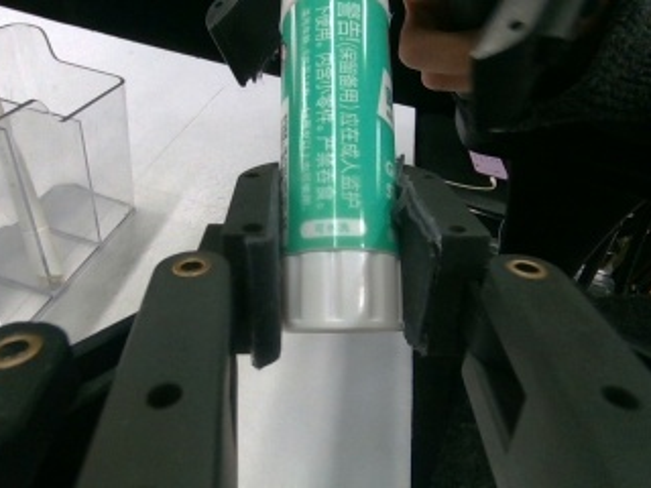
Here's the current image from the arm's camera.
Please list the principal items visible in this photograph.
Green labelled tube, black gripper, clear container, white surface, part of a hand.
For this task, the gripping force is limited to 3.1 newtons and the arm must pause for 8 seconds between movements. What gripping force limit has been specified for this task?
The specified gripping force limit is 3.1 newtons.
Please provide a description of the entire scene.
A black mechanical gripper holds a green cylindrical tube printed with white Chinese text between its jaws. A clear plastic container stands on a white surface to the left, and part of a person's hand is visible at the upper right. The background on the right is mostly dark.
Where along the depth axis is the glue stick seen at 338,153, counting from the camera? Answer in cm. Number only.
8.8
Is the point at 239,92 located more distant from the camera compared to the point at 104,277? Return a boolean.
True
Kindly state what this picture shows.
The picture shows a black gripper holding a green tube with a pale end above a white surface.
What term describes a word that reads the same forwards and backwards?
Such a word is called a palindrome.
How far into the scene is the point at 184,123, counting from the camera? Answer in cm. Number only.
37.8
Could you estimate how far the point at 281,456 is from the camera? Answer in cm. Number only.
18.6
